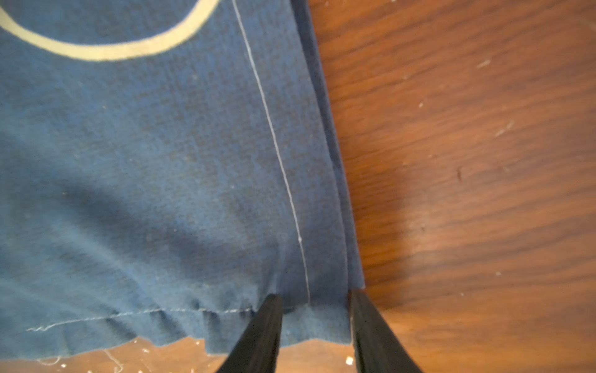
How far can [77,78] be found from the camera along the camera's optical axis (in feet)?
0.251

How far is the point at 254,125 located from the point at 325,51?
35mm

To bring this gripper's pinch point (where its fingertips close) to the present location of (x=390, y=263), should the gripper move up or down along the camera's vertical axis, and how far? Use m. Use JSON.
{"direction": "up", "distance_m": 0.019}

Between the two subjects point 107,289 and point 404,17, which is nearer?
point 404,17

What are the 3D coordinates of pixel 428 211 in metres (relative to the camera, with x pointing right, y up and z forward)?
(0.051, -0.009, 0.083)

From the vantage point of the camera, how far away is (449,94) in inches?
2.82

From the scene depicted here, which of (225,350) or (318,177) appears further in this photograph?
(225,350)

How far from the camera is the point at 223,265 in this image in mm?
91

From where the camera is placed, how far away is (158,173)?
8.4 cm

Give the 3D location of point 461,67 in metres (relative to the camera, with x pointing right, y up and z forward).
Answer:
(0.053, 0.037, 0.069)

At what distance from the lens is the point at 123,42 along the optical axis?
7.1cm

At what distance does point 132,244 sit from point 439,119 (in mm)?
135

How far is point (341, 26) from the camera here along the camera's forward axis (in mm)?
71

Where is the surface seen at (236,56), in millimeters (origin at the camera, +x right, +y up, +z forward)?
(-22, 41, 70)

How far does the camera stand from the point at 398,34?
69 millimetres

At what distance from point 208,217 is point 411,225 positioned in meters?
0.084

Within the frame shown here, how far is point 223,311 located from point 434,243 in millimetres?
100

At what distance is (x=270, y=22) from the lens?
6.6cm

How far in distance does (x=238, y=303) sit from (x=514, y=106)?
0.129m

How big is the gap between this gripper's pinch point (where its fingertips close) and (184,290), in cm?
5.5

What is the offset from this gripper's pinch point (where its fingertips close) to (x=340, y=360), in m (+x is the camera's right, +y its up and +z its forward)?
(0.021, -0.035, 0.016)

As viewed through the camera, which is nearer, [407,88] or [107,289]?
[407,88]

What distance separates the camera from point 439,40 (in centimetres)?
6.8

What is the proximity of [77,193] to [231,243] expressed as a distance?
0.070 meters

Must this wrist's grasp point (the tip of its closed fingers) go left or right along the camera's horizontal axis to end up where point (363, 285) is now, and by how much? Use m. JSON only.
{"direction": "right", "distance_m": 0.027}
